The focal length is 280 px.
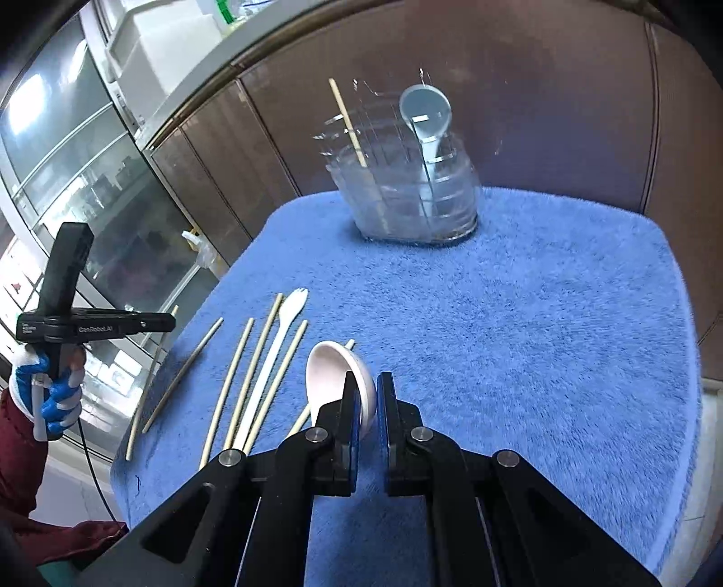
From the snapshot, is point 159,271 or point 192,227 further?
point 192,227

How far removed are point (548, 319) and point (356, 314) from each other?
165 mm

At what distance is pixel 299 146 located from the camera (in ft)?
1.28

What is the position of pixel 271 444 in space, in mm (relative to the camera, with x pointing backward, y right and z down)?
(-193, -76, 108)

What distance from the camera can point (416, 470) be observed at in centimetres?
6.5

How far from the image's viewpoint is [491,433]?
15.1 cm

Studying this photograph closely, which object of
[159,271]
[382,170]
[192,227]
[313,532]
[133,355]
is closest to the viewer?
[313,532]

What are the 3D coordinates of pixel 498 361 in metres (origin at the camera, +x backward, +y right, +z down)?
(-0.180, 0.093, 0.038)

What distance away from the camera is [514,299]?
0.671 feet

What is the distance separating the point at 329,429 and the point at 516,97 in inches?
13.39

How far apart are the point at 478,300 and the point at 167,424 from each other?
0.35 metres

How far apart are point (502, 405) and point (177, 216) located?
1174 millimetres

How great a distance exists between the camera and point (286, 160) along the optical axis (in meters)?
0.43

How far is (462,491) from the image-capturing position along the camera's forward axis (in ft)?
0.17

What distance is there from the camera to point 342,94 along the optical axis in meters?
0.29

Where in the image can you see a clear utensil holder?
[415,198]

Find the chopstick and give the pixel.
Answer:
(135, 424)

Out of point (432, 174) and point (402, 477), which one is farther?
point (432, 174)

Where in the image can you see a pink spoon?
(327, 372)

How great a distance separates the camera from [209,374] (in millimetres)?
267
